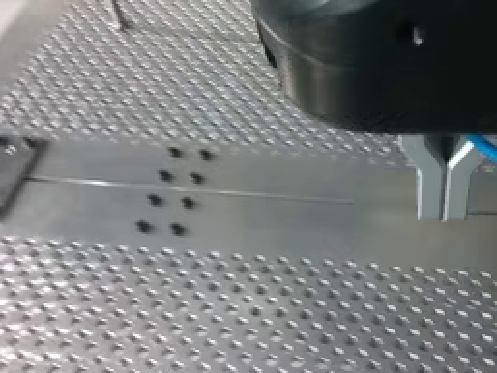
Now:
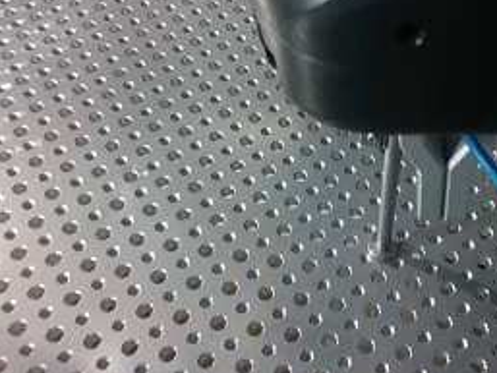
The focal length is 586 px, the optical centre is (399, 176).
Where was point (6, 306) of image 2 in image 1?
out of view
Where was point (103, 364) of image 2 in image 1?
out of view
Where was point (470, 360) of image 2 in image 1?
out of view
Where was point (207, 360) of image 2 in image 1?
out of view
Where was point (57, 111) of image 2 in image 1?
out of view
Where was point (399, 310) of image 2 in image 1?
out of view
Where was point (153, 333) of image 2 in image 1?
out of view
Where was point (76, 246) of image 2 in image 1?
out of view
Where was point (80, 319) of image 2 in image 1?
out of view
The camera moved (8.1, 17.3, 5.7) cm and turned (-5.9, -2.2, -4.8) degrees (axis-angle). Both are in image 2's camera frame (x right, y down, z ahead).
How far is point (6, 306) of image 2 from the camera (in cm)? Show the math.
In image 1: out of view, so can't triangulate
Estimated depth ≈ 31.6 cm
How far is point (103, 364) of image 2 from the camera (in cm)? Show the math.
In image 1: out of view, so can't triangulate
Estimated depth ≈ 30.4 cm
